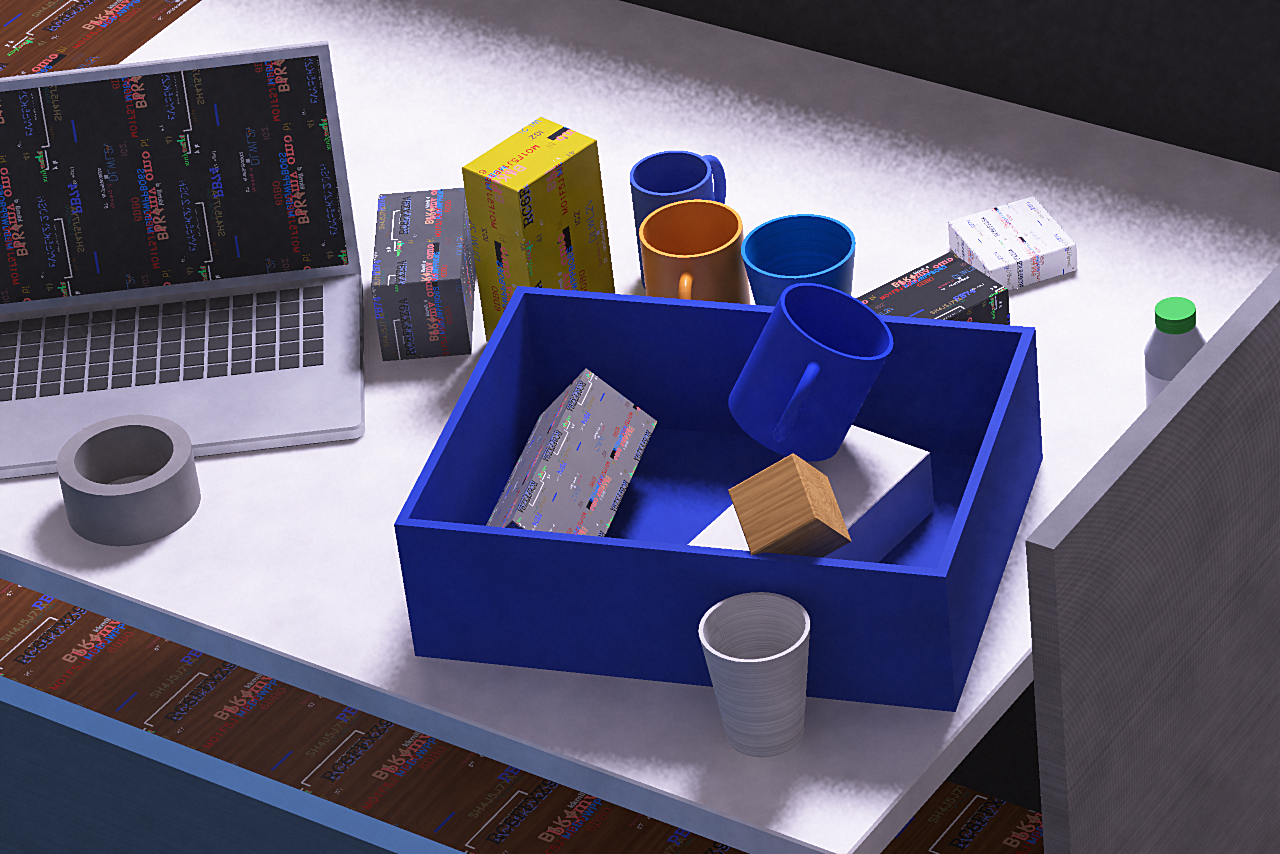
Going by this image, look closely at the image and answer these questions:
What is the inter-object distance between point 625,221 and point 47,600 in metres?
1.198

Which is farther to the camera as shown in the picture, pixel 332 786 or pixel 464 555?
pixel 332 786

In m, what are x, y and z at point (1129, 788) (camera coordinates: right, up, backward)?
(0.319, -0.236, -2.980)

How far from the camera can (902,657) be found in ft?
10.413

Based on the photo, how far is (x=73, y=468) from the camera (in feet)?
11.312

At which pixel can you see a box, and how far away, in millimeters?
(1014, 244), 3609 millimeters

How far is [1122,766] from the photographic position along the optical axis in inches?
116.55

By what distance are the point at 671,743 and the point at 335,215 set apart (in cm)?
67.1

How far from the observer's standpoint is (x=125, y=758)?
292.8 cm

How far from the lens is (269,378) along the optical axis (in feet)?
11.754

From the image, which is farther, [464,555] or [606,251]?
[606,251]

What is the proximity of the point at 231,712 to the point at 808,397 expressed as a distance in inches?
54.58

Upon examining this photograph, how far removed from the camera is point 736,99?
3.872 m

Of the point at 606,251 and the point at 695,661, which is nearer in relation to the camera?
the point at 695,661

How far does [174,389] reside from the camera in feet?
11.756

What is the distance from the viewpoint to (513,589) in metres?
3.236

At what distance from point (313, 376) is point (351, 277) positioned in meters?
0.137

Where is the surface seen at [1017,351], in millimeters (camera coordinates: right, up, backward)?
(275, 55, -3327)
